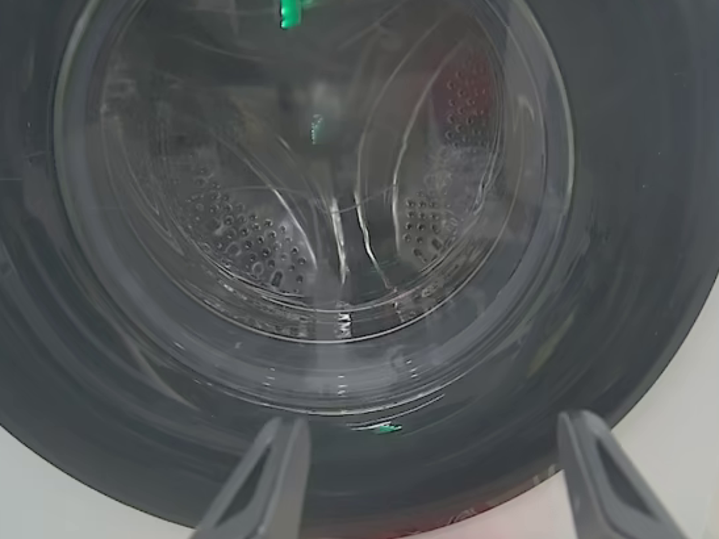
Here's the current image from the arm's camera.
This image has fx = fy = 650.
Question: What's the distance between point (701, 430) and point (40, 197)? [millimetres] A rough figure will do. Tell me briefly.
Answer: ~476 millimeters

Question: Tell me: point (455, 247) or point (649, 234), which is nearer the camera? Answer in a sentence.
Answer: That's point (649, 234).

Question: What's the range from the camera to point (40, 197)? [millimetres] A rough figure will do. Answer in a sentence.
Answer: It's 374 millimeters away.

